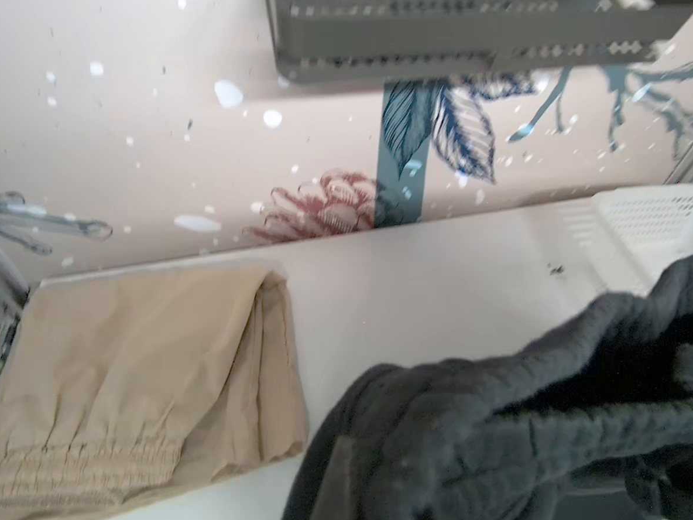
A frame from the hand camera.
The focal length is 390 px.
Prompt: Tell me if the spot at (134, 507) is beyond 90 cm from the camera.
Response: no

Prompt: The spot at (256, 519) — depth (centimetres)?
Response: 43.0 cm

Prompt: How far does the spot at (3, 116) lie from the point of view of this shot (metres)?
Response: 0.445 m

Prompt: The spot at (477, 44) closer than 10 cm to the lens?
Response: no

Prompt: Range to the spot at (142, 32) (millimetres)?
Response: 413 mm

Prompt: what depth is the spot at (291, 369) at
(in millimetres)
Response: 513 mm

